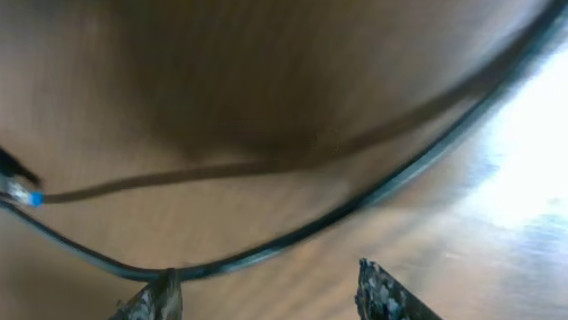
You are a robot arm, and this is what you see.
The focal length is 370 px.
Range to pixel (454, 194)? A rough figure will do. Around 10 centimeters.
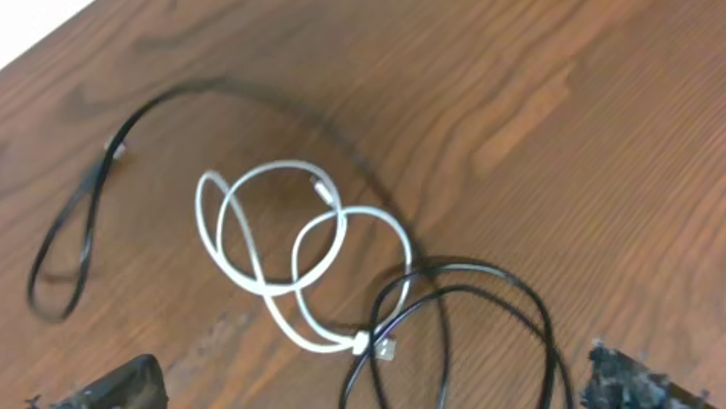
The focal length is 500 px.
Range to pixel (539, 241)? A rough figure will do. Around 33 centimeters.
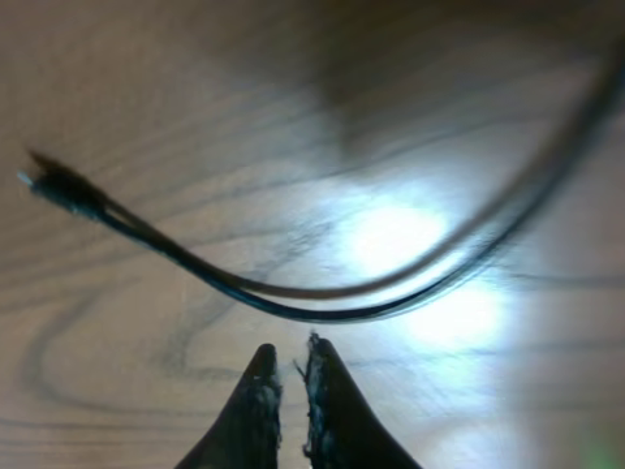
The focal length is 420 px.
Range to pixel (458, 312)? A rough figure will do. Around 14 centimeters.
